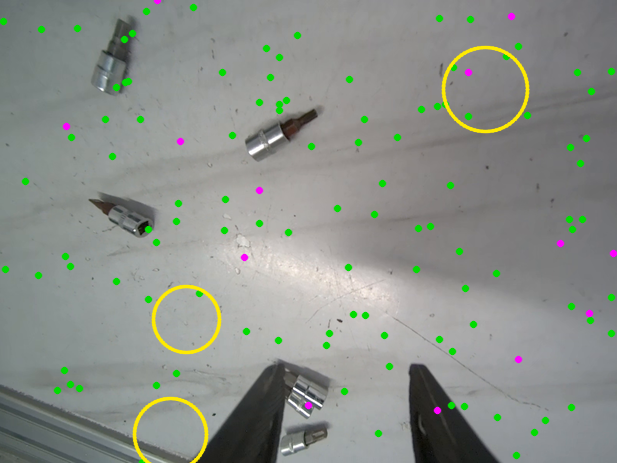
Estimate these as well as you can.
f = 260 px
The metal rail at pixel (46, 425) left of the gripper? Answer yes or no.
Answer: Yes
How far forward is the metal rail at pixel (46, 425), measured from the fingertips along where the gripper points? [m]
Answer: The gripper's remaining advance to be level with the metal rail at pixel (46, 425) is 0.061 meters.
